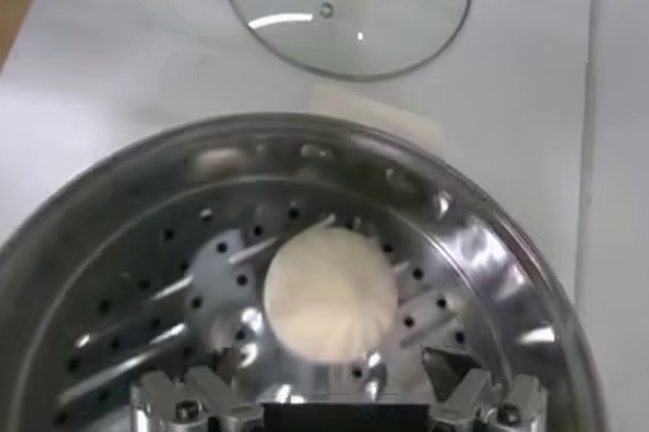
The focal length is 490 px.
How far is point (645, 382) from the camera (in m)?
0.457
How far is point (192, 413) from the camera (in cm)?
14.7
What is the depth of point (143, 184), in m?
0.254
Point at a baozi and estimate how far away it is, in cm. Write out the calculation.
Location: (331, 297)
Edge pixels: (271, 265), (394, 326)
Size in the image = sqrt((394 - 271)^2 + (326 - 265)^2) = 137 px
Physical size: about 7.4 cm
Distance = focal length * physical size / size in the image = 490 * 7.4 / 137 = 26.5 cm
